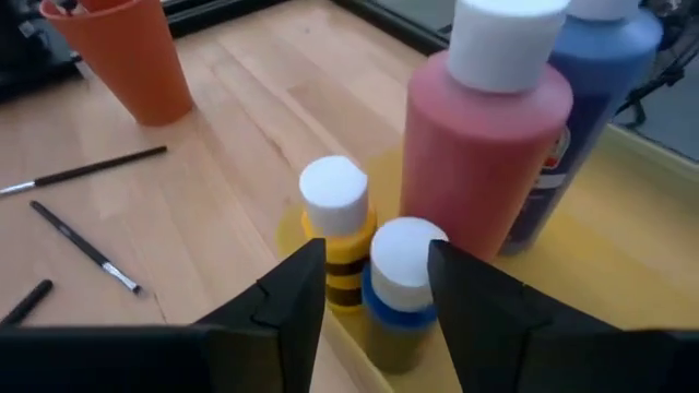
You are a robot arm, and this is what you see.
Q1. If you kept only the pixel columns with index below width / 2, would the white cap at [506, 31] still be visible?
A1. no

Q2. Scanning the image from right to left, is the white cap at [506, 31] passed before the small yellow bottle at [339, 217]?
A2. yes

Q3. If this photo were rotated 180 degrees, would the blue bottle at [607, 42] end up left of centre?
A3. yes

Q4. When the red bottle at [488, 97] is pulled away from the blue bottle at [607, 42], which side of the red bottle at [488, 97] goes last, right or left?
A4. right

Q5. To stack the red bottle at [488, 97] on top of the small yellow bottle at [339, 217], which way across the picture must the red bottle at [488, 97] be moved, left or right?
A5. left

